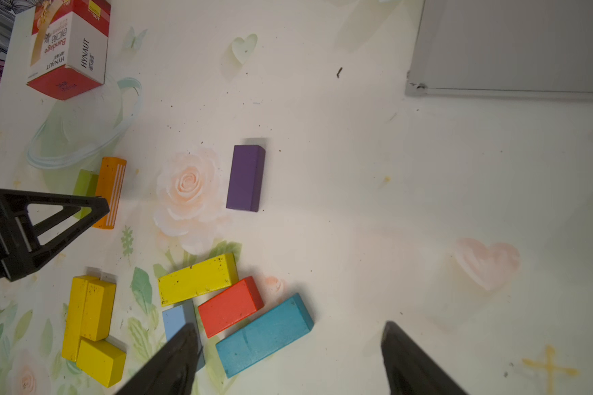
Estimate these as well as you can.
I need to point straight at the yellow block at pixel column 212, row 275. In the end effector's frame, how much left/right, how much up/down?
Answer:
Left: 8 cm; down: 7 cm
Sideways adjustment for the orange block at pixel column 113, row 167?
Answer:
Left: 23 cm
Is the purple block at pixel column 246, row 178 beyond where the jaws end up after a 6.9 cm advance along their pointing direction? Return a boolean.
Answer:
True
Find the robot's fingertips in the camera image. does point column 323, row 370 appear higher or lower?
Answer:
Lower
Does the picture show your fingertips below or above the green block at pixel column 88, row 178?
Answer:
Below
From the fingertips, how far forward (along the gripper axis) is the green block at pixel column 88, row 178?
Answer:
22 cm
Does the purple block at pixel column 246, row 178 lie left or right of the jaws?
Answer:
Left
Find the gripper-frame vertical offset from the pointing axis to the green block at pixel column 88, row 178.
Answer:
Down: 3 cm
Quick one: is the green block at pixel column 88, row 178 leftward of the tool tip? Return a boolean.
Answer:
True
